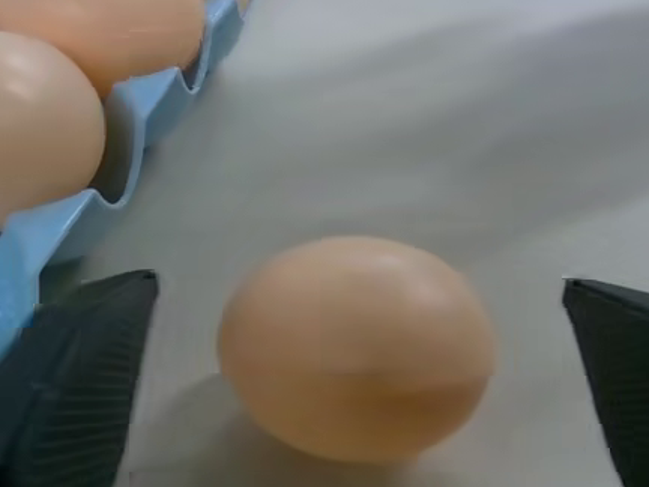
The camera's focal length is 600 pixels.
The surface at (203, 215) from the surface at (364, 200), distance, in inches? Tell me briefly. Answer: The distance is about 1.8 inches.
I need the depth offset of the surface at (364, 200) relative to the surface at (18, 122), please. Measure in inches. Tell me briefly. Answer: Around 1.7 inches, I think.
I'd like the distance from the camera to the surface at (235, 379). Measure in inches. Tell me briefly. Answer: I'd say 4.1 inches.
